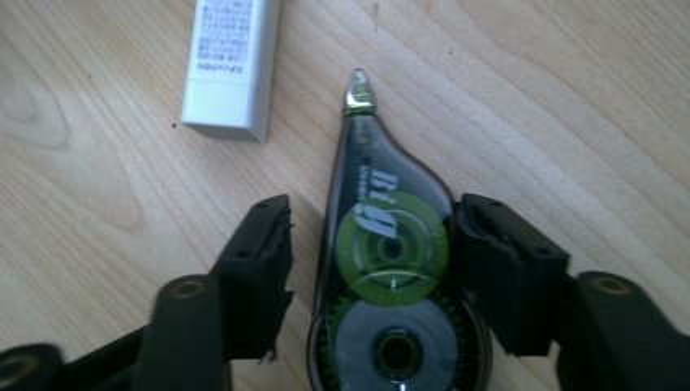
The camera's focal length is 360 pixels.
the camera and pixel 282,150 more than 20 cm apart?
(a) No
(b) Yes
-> a
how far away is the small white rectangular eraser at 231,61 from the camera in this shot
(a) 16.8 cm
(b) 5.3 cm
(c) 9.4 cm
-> c
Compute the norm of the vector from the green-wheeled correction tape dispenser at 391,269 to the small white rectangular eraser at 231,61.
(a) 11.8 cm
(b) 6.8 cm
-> b
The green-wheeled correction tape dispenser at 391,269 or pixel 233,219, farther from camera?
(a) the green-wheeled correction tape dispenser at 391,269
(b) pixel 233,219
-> b
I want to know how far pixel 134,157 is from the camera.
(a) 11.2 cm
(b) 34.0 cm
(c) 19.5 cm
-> a
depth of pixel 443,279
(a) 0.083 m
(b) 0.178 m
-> a
